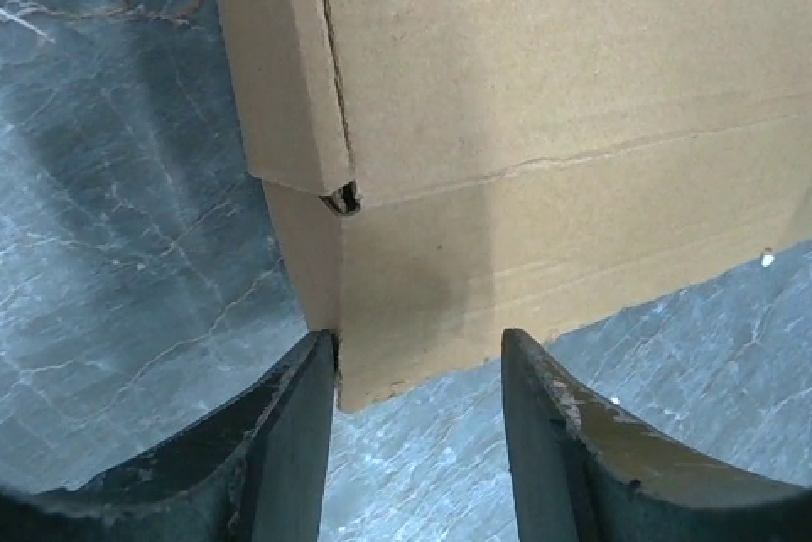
How far forward, along the gripper's axis, is the cardboard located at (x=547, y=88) from the tips of the jaws? I need it in cm.
=> Roughly 3.9 cm
Is the tool tip left of the cardboard? Return a boolean.
=> True
